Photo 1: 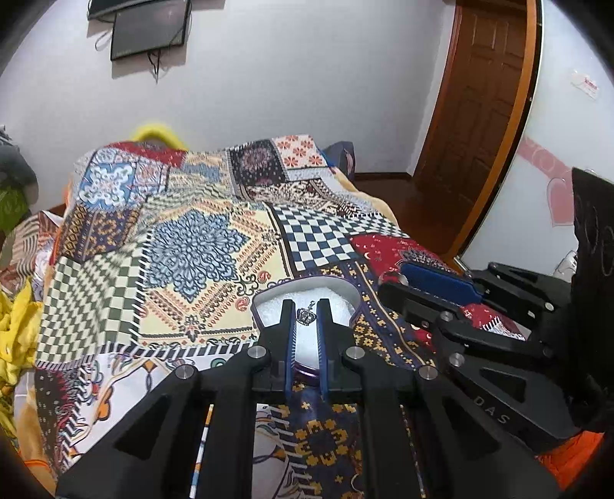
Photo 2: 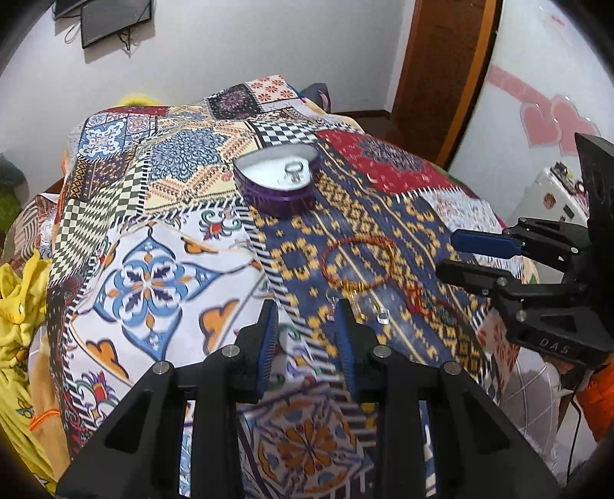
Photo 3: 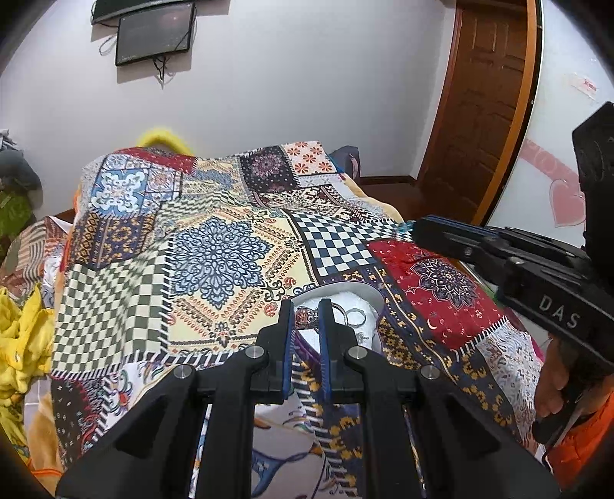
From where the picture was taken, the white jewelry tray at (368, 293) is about 23.4 cm away.
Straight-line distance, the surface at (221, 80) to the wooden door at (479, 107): 176.7 cm.
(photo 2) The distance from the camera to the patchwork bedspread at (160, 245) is 17.8 cm.
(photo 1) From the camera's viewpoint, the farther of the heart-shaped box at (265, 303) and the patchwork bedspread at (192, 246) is the patchwork bedspread.
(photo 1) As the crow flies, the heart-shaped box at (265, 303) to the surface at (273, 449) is 12.7 cm.
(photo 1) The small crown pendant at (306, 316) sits 19.8 cm from the camera.
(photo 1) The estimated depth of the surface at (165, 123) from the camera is 96.8 cm.
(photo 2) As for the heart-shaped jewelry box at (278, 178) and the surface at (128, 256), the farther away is the heart-shaped jewelry box at (278, 178).
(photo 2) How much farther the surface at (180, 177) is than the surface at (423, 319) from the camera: 10.2 cm.
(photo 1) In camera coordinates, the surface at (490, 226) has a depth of 90.2 cm.
